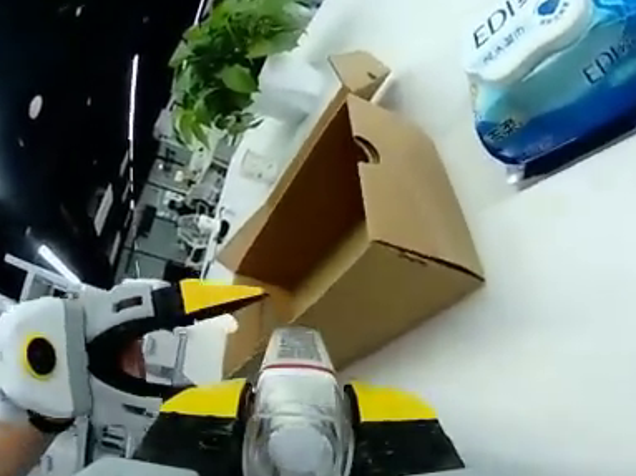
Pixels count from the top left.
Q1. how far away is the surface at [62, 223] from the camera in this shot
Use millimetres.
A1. About 3604 millimetres

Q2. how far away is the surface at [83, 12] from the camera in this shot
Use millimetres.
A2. About 2528 millimetres

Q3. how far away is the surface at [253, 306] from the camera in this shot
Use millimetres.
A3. About 432 millimetres

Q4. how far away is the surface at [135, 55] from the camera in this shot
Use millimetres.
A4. About 4046 millimetres

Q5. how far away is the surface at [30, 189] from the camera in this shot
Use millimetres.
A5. About 2780 millimetres

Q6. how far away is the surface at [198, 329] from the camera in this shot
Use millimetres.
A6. About 1202 millimetres

